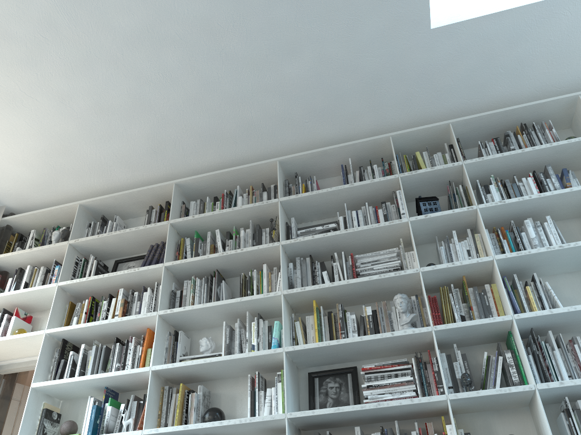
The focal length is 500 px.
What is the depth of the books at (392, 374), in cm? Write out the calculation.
Edge pixels: (365, 377), (411, 372)
Real size ≈ 26.5 cm
Size in pixels = sqrt((411 - 365)^2 + (377 - 372)^2) = 46 px
Depth = focal length * real size / size in pixels = 500 * 26.5 / 46 = 288.0 cm
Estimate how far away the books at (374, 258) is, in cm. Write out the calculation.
Edge pixels: (355, 260), (399, 254)
Real size ≈ 28.8 cm
Size in pixels = sqrt((399 - 355)^2 + (260 - 254)^2) = 44 px
Depth = focal length * real size / size in pixels = 500 * 28.8 / 44 = 327.3 cm
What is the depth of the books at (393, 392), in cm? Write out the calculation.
Edge pixels: (363, 392), (416, 389)
Real size ≈ 29.5 cm
Size in pixels = sqrt((416 - 363)^2 + (392 - 389)^2) = 53 px
Depth = focal length * real size / size in pixels = 500 * 29.5 / 53 = 278.3 cm
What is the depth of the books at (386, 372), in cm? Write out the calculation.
Edge pixels: (361, 374), (410, 367)
Real size ≈ 28.1 cm
Size in pixels = sqrt((410 - 361)^2 + (374 - 367)^2) = 49 px
Depth = focal length * real size / size in pixels = 500 * 28.1 / 49 = 286.7 cm
